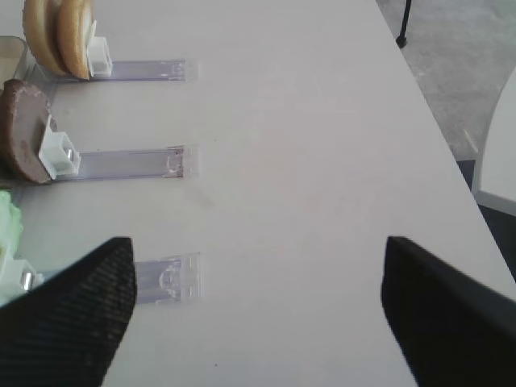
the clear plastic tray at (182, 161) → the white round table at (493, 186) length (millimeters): 375
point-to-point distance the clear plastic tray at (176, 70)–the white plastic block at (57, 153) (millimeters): 192
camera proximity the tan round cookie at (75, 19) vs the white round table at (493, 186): tan round cookie
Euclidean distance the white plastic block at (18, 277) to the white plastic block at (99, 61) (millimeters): 271
